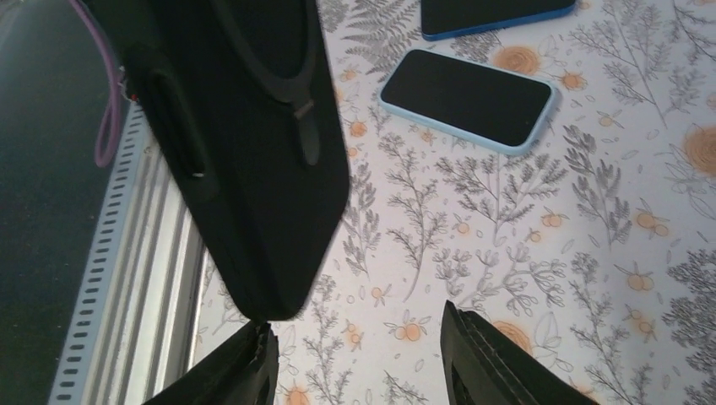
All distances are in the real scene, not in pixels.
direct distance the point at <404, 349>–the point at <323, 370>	6.8 centimetres
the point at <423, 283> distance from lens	29.2 centimetres
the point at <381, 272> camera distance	30.6 centimetres
